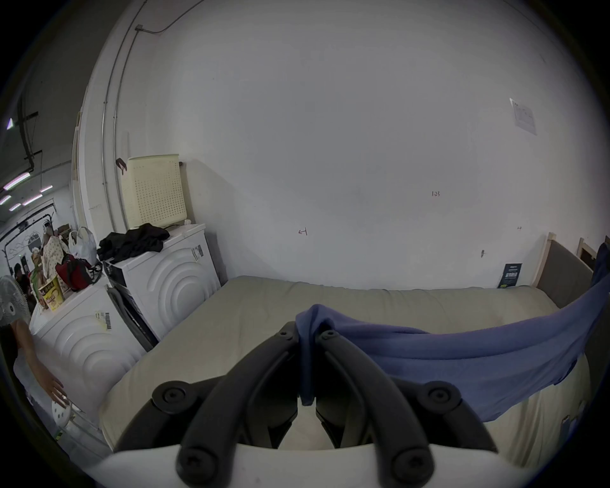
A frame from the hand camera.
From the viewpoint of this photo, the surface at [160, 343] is 54.2 centimeters away.
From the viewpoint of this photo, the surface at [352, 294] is 82.7 centimeters away.
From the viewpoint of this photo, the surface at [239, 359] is 51.9 centimeters away.
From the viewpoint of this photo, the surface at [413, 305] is 68.7 centimeters away.
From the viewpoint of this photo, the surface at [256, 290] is 91.8 centimeters away.
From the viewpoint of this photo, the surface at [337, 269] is 95.7 centimeters away.
